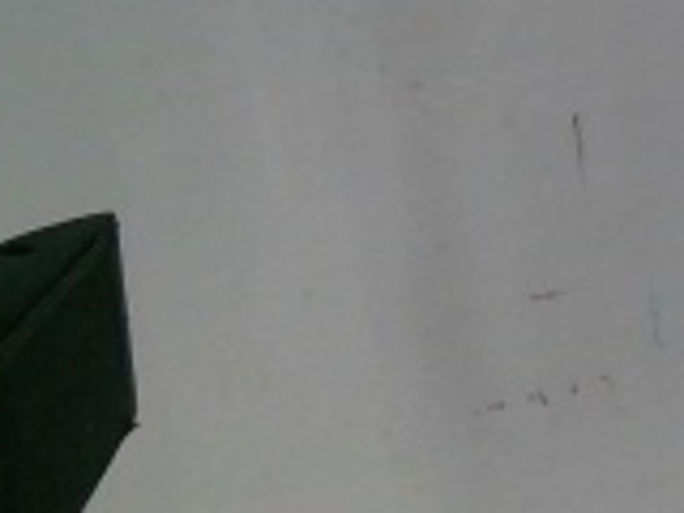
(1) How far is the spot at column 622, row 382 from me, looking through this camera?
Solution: roughly 23.7 cm
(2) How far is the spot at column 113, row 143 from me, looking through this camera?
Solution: roughly 22.0 cm
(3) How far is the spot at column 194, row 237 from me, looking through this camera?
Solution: roughly 22.7 cm
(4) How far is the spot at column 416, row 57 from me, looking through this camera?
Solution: roughly 21.4 cm
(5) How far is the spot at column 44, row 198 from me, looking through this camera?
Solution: roughly 22.4 cm
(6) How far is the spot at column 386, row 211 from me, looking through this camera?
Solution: roughly 22.4 cm
